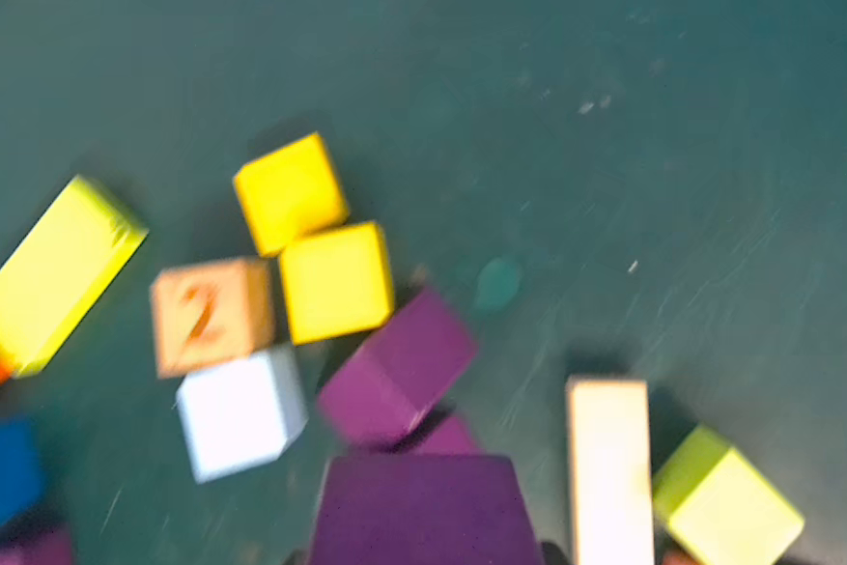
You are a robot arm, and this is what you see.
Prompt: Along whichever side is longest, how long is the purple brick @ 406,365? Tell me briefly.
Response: The longest side of the purple brick @ 406,365 is approximately 5.7 centimetres.

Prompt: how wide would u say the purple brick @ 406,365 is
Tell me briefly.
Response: Width-wise, the purple brick @ 406,365 comes in at 3.0 centimetres.

